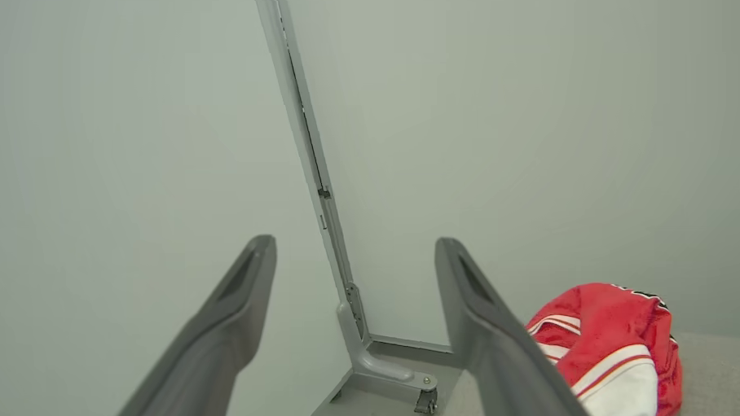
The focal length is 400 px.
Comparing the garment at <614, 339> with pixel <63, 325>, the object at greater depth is pixel <63, 325>.
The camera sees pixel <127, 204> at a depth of 53.1 centimeters.
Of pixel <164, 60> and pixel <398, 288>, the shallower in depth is pixel <164, 60>.
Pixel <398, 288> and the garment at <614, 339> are 63.4 centimeters apart.
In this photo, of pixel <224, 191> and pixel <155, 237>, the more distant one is pixel <224, 191>.
